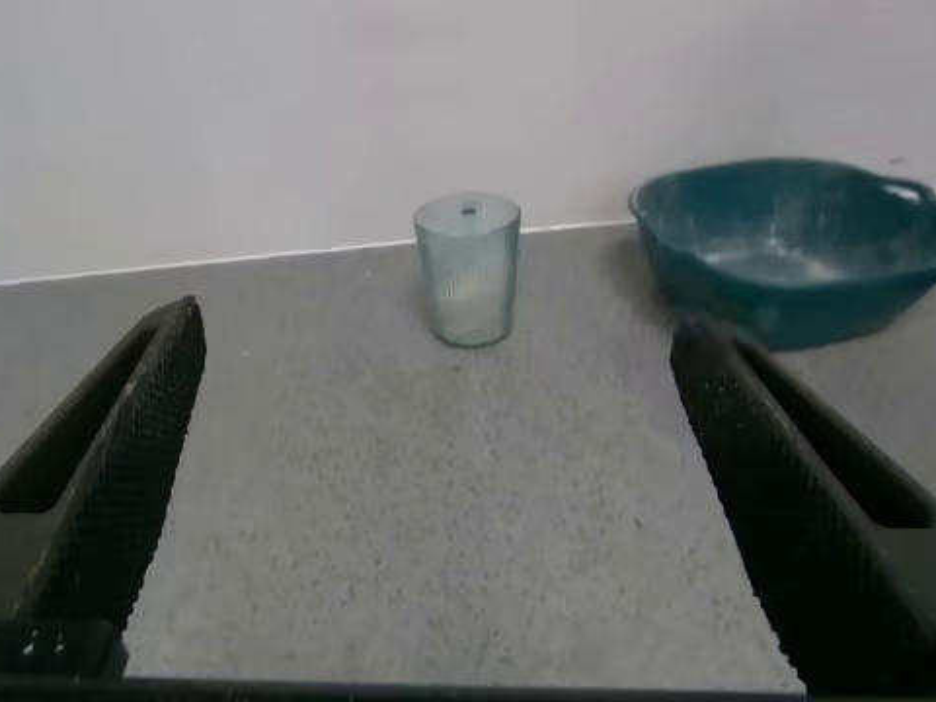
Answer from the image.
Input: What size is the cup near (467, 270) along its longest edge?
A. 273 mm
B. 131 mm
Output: B.
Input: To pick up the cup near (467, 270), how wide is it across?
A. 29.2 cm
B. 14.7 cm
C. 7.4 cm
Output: C.
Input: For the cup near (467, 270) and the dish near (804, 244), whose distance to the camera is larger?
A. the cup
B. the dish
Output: B.
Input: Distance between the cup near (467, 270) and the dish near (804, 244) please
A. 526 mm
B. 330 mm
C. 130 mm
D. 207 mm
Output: B.
